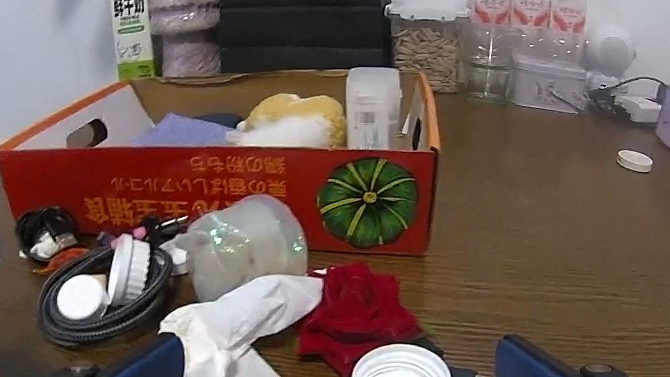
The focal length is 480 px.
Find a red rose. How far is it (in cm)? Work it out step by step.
Position in the image: (360, 315)
Endpoints: (297, 348), (398, 287)
Span in the image = √((398 - 297)² + (348 - 287)²) = 118 px
Actual span ≈ 5.6 cm
Depth = focal length × actual span / span in the image = 480 × 5.6 / 118 = 22.8 cm
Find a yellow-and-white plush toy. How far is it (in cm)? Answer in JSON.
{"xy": [284, 120], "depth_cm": 39.0}
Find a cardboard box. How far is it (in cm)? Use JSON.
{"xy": [74, 161], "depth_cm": 29.4}
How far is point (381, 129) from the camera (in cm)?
38.2
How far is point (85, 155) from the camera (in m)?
0.290
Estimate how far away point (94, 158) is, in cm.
29.1
